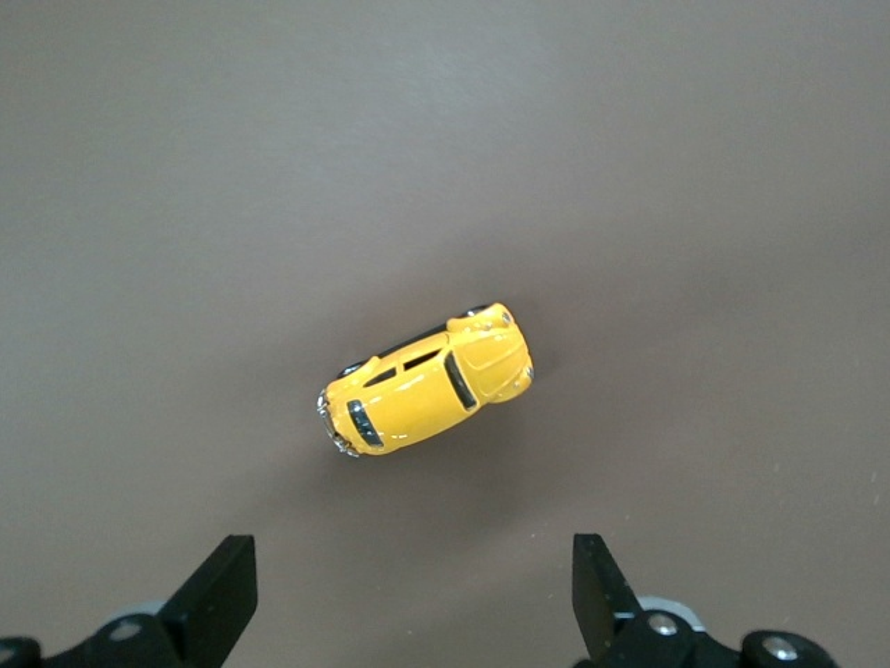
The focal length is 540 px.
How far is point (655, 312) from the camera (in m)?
0.284
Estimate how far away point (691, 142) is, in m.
0.265
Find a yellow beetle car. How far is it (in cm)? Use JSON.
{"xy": [394, 400], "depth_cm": 25.1}
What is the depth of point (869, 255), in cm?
28.4
